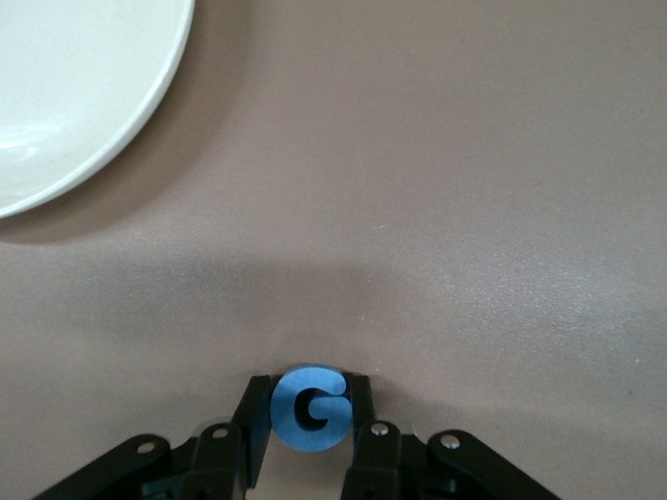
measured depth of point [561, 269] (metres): 0.16
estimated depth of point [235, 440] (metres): 0.11
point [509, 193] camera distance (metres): 0.16
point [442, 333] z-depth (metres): 0.16
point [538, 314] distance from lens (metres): 0.16
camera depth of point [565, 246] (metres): 0.16
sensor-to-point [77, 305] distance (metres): 0.17
